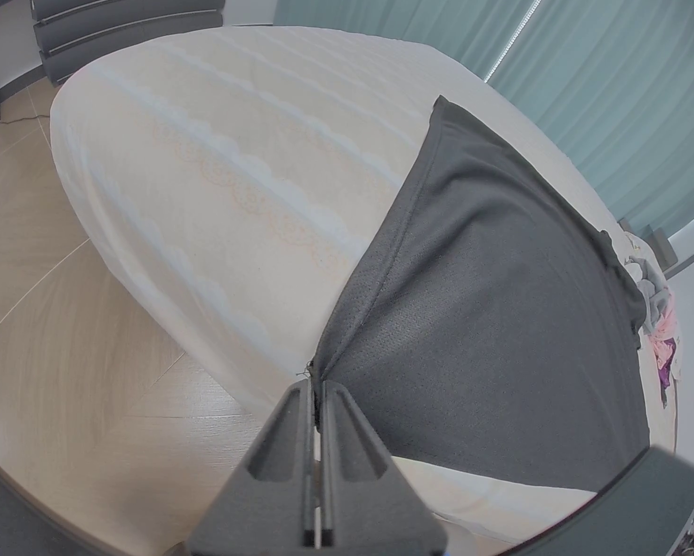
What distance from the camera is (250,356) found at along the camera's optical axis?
130 mm

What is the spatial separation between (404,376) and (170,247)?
5.83 inches

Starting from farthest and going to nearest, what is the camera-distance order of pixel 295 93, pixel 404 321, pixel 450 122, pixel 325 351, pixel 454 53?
pixel 454 53
pixel 450 122
pixel 295 93
pixel 404 321
pixel 325 351

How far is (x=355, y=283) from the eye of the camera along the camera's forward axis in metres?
0.126

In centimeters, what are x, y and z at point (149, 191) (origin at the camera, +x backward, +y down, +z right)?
(-11.6, -5.3, -12.1)

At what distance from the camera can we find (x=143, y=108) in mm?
125

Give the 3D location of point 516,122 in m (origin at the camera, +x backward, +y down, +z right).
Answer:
(-0.607, -0.478, 0.557)

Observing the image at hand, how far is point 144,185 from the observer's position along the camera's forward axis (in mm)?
116

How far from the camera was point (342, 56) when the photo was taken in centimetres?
30.1

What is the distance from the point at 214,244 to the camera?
0.390 feet

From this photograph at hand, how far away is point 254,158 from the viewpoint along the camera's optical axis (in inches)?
5.51

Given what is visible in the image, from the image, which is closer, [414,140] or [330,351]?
[330,351]

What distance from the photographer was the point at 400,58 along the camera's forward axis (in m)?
0.445

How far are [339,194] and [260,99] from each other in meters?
0.122

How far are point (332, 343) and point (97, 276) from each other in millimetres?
627

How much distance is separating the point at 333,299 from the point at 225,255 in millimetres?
62

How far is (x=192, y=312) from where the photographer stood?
14.1 centimetres

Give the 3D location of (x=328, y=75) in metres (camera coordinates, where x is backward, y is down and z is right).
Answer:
(-0.243, -0.249, -0.017)

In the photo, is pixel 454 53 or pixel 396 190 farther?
pixel 454 53

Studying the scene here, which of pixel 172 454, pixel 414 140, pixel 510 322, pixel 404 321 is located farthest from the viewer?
pixel 172 454

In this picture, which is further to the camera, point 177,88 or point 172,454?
point 172,454

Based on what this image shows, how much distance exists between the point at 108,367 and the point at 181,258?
485 mm
